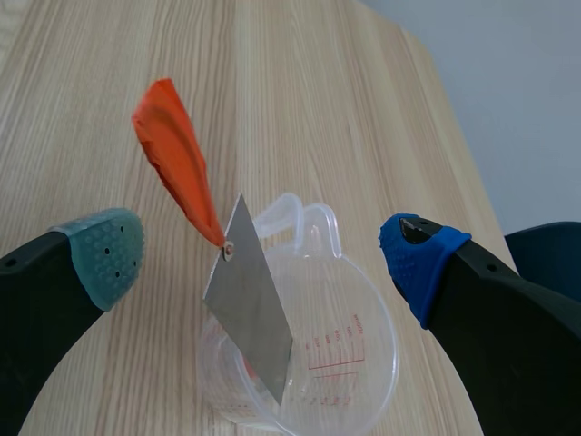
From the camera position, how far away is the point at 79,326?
0.096 metres

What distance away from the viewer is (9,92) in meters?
0.228

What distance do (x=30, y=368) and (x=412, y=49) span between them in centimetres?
68.8

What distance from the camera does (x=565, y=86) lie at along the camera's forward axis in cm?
68.7

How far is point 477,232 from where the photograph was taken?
0.459 m

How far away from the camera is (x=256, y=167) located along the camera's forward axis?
1.017 feet

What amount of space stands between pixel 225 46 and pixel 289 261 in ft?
0.867

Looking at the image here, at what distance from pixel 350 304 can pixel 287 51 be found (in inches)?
12.68

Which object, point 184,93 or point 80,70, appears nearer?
point 80,70

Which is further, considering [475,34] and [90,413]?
[475,34]

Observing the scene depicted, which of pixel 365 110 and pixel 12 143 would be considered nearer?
pixel 12 143

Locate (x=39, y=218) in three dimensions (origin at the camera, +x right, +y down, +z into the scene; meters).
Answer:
(-0.150, 0.001, 0.205)

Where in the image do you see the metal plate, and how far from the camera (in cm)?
[250,318], 15.0 cm

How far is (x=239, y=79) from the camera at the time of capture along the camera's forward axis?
1.141 ft

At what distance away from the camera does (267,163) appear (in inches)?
12.55

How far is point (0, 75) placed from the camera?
229 mm

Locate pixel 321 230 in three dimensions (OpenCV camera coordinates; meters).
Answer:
(0.015, 0.008, 0.205)

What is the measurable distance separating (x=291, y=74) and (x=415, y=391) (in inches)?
13.38
